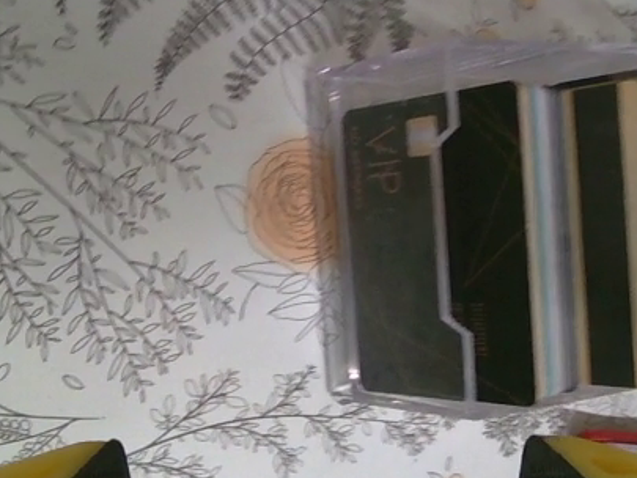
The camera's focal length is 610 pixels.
* **the box at column 345, row 227 depth estimate (m):** 0.193
* **depth of the spot at pixel column 450, row 118 (m):** 0.168
* **true distance the box at column 345, row 227 to the credit cards at column 497, row 241 (m):** 0.049
* **greater camera distance (the spot at pixel column 35, row 99, the spot at pixel column 400, row 312):** spot at pixel column 400, row 312
